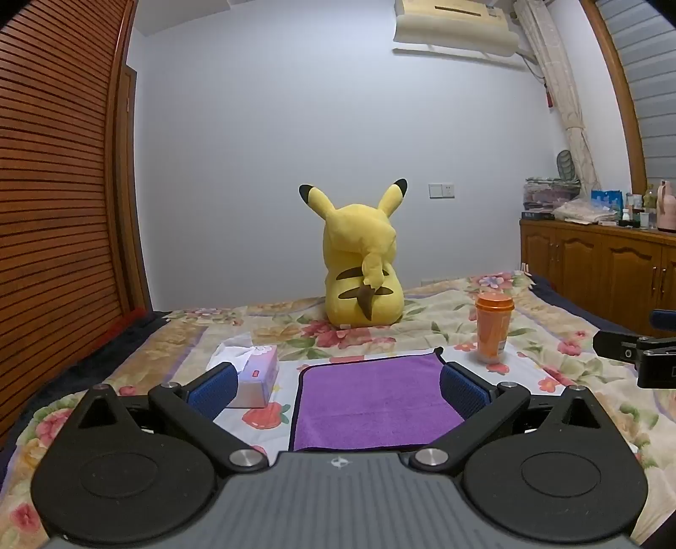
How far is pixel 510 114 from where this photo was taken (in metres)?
1.698

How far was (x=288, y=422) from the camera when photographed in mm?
459

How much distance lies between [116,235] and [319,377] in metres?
0.810

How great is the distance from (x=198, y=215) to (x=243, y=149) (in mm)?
492

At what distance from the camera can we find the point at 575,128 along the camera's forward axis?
4.418 ft

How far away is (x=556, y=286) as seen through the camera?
5.163 feet

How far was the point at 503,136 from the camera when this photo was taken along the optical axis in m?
1.738

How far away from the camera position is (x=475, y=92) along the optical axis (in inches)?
65.63

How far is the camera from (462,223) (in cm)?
187.4

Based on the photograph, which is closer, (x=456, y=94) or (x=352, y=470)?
(x=352, y=470)

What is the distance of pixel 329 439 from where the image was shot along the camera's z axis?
405mm

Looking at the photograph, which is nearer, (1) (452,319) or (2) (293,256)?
(1) (452,319)

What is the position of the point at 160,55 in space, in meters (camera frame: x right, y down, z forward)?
(-1.280, -1.670, 1.459)

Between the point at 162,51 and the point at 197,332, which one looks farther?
the point at 162,51

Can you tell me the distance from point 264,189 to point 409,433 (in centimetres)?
166.9

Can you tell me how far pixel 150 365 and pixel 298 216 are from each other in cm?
134.0

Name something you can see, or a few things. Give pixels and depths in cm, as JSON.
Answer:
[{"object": "purple towel", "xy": [376, 401], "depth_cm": 49.3}, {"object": "tissue box", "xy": [254, 380], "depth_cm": 48.9}, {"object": "yellow plush toy", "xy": [363, 275], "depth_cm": 85.3}, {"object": "lid", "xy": [495, 302], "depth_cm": 54.8}]

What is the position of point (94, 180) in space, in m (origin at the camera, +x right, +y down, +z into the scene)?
(-0.759, -0.345, 0.698)
